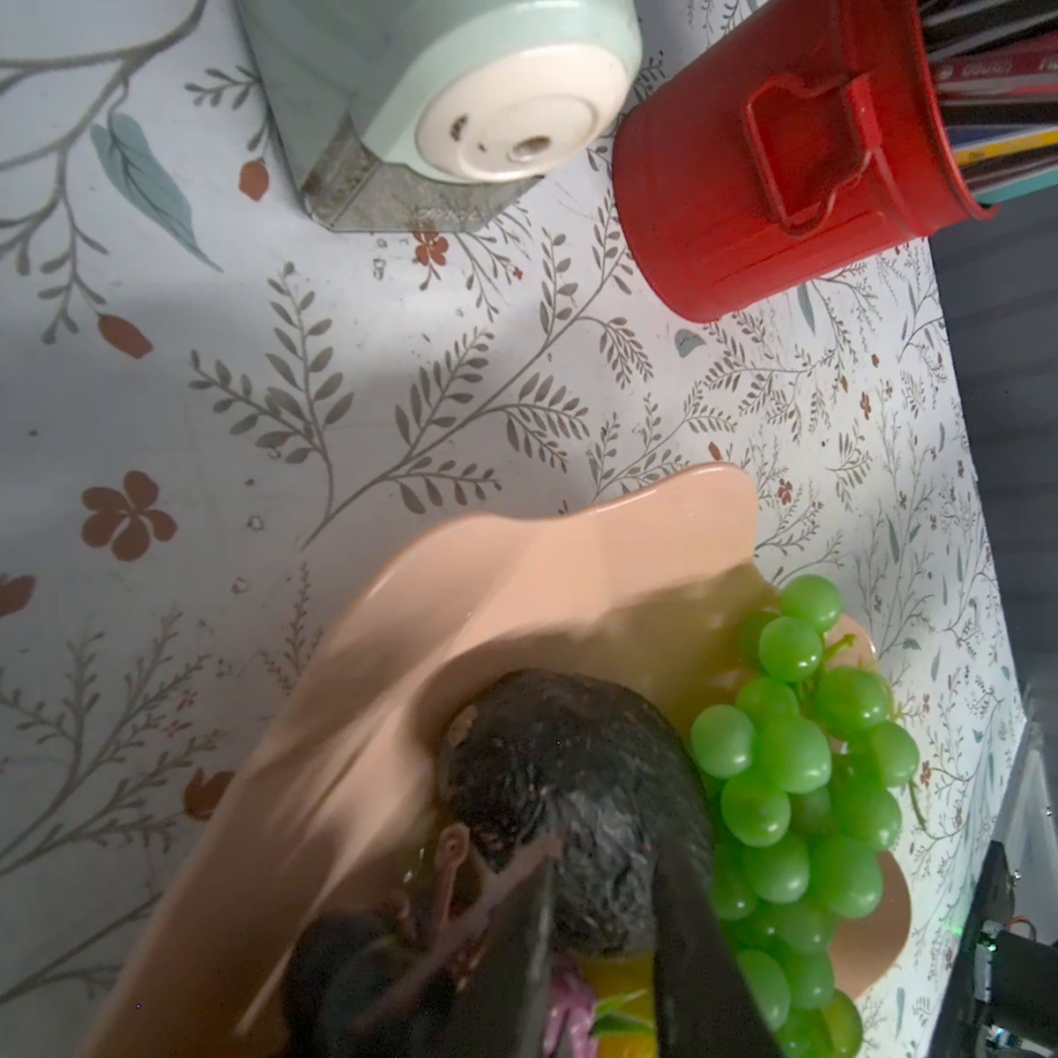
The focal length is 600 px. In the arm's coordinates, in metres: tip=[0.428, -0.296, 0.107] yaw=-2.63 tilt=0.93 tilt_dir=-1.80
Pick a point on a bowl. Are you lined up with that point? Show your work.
Bowl: pixel (621, 589)
Going straight down, the gripper lands at: (435, 807)
Gap right in the picture ≈ 0.057 m
Gap up in the picture ≈ 0.047 m
Picture right, in the arm's axes = (cos(yaw), sin(yaw)) = (cos(-2.63), sin(-2.63)) = (-0.872, -0.490)
Picture up, in the arm's axes = (-sin(yaw), cos(yaw)) = (0.490, -0.872)
Move = gap right × picture right + gap up × picture up = 0.057 × (-0.872, -0.490) + 0.047 × (0.490, -0.872) = (-0.027, -0.069) m
Goal = tip + move = (0.428, -0.296) + (-0.027, -0.069) = (0.401, -0.365) m
Distance to move = √((-0.027)² + (-0.069)²) = 0.074 m
Lined up (within 0.02 m)? 0.074 ≥ 0.02, so no
